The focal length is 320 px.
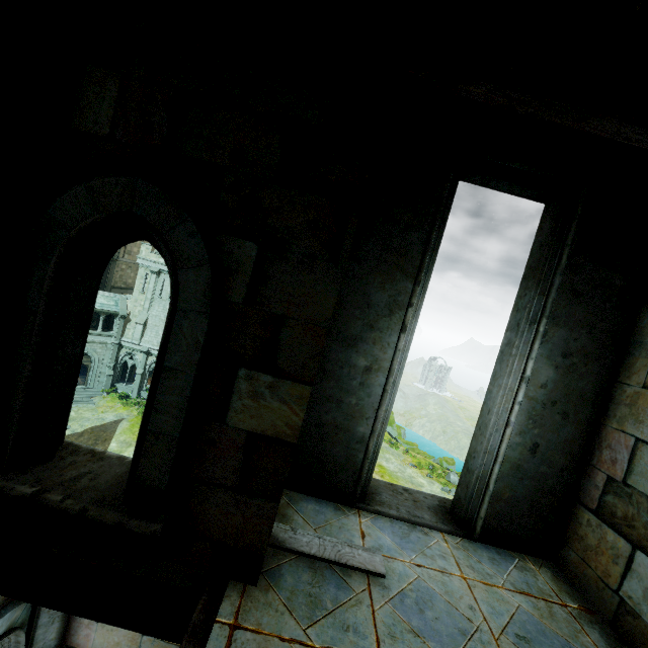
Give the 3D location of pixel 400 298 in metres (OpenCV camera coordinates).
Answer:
(0.80, -0.27, 3.38)

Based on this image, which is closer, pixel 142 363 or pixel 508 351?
pixel 508 351

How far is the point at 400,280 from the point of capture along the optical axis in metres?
3.37

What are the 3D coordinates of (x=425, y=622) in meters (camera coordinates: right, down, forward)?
(0.75, 2.19, 2.38)

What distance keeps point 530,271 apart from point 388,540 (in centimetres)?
319

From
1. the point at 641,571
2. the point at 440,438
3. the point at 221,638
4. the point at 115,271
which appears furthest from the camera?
the point at 440,438

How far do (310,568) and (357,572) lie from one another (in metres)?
0.41

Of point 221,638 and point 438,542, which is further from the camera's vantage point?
point 438,542

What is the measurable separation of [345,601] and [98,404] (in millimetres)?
38745

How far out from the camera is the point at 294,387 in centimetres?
220

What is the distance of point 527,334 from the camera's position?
11.4 feet

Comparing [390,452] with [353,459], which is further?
[390,452]

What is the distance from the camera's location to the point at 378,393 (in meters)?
3.45

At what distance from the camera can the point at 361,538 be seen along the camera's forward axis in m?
3.09

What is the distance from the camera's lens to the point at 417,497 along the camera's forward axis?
4055mm

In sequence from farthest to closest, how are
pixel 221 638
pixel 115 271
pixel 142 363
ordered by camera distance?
pixel 115 271 → pixel 142 363 → pixel 221 638

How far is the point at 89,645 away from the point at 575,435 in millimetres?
6245

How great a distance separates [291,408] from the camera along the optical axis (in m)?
2.21

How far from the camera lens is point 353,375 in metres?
3.44

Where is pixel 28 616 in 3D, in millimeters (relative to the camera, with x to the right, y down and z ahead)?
(-3345, 3310, 3672)

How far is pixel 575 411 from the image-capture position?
11.3ft

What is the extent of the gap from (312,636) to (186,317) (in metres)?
2.20

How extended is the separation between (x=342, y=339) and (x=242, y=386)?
57.1 inches
